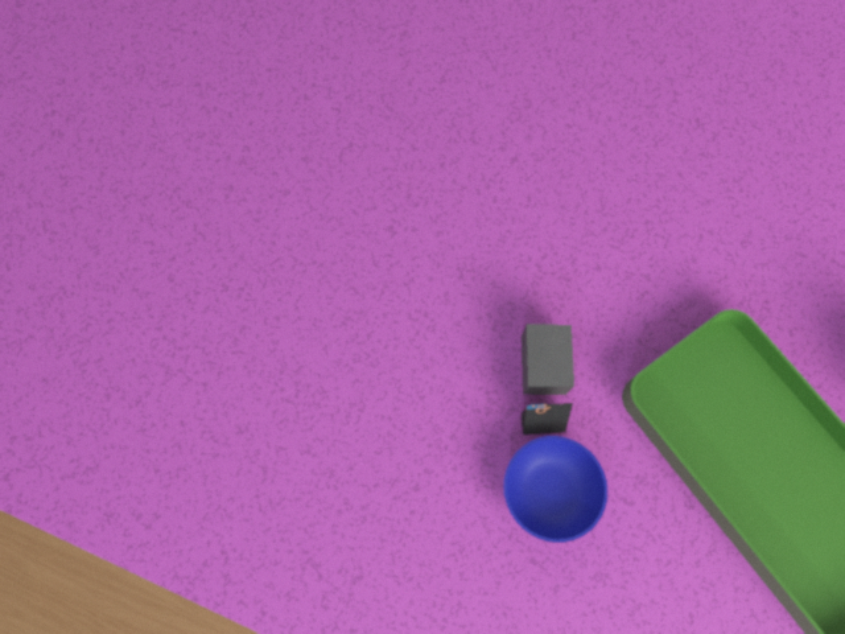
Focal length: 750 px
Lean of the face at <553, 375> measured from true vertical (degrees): 90
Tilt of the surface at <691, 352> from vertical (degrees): 90
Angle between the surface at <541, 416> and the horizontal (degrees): 68
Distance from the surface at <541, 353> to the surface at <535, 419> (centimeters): 6
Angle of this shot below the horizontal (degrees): 74
